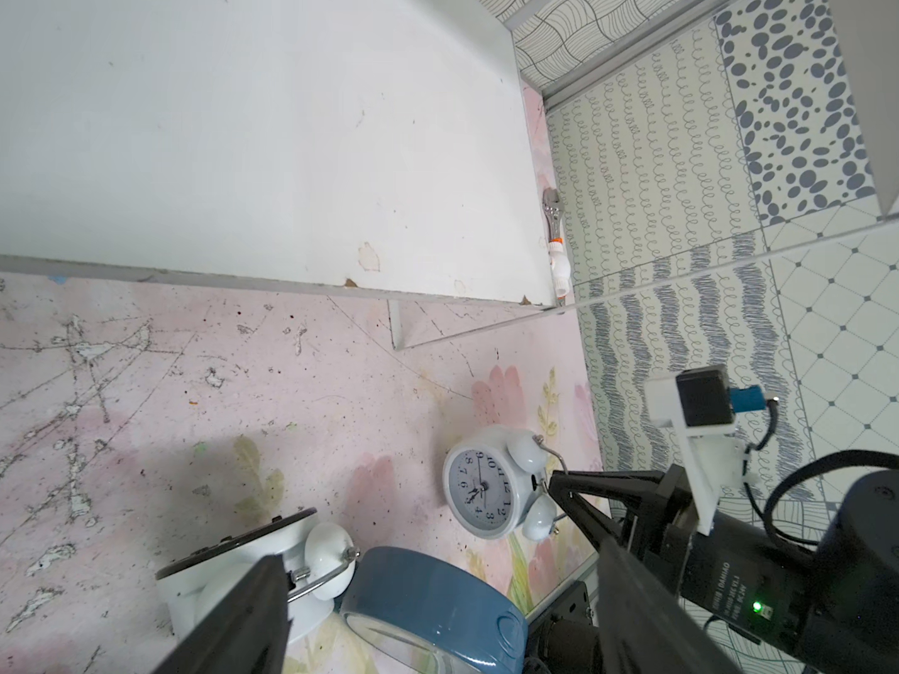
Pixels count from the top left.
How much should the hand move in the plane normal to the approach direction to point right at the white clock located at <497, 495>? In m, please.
right: 0.045 metres; down: 0.185 metres
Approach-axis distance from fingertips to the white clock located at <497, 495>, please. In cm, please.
20.0 centimetres
